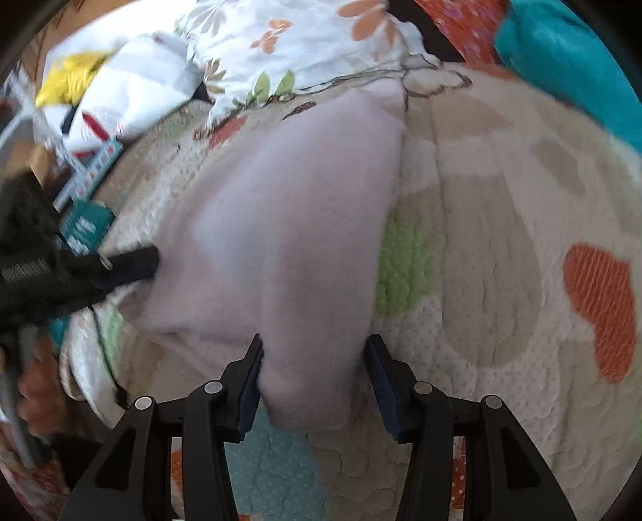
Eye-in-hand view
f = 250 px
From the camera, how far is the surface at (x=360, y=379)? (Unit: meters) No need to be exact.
In this image, the depth of the surface at (x=360, y=379) is roughly 0.11 meters.

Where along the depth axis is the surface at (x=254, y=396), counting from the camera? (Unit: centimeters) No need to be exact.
The surface at (x=254, y=396) appears at a camera distance of 8 centimeters.

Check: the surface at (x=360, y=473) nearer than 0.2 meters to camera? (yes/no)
yes

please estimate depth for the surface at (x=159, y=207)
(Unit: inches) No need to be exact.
The camera is separated from the surface at (x=159, y=207) by 13 inches.

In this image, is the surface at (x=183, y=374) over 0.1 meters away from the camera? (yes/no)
yes

